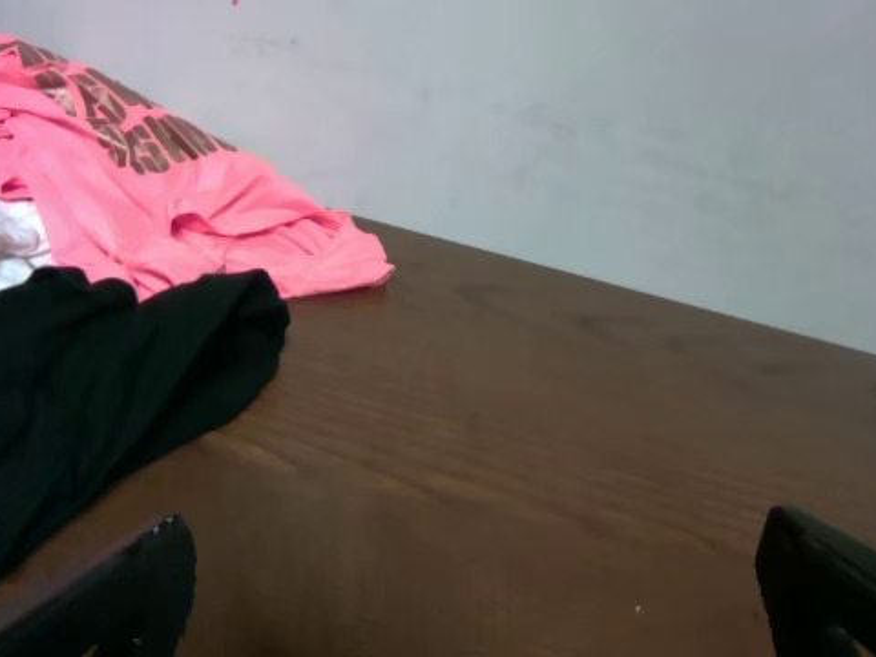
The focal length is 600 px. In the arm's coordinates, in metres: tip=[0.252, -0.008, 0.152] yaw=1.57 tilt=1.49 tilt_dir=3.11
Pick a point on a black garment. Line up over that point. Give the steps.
Black garment: at (52, 382)
Where the gripper would land: below the picture
Error right in the picture ~ -0.149 m
Error up in the picture ~ 0.142 m
Picture right, in the arm's axes = (cos(yaw), sin(yaw)) = (cos(1.57), sin(1.57)) = (0.001, 1.000)
Picture up, in the arm's axes = (-sin(yaw), cos(yaw)) = (-1.000, 0.001)
Move = error right * picture right + error up * picture up = -0.149 * (0.001, 1.000) + 0.142 * (-1.000, 0.001) = (-0.142, -0.149) m
Target = tip + move = (0.252, -0.008) + (-0.142, -0.149) = (0.110, -0.157) m
Distance to move = sqrt((-0.142)**2 + (-0.149)**2) = 0.206 m
Lined up before moving (within 0.02 m)? 0.206 >= 0.02, so no
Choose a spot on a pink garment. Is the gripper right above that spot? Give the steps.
Pink garment: at (170, 208)
Where the gripper would land: below the picture
Error right in the picture ~ -0.182 m
Error up in the picture ~ 0.345 m
Picture right, in the arm's axes = (cos(yaw), sin(yaw)) = (cos(1.57), sin(1.57)) = (0.001, 1.000)
Picture up, in the arm's axes = (-sin(yaw), cos(yaw)) = (-1.000, 0.001)
Move = error right * picture right + error up * picture up = -0.182 * (0.001, 1.000) + 0.345 * (-1.000, 0.001) = (-0.345, -0.182) m
Target = tip + move = (0.252, -0.008) + (-0.345, -0.182) = (-0.093, -0.190) m
Distance to move = sqrt((-0.345)**2 + (-0.182)**2) = 0.390 m
Lined up (within 0.02 m)? 0.390 >= 0.02, so no
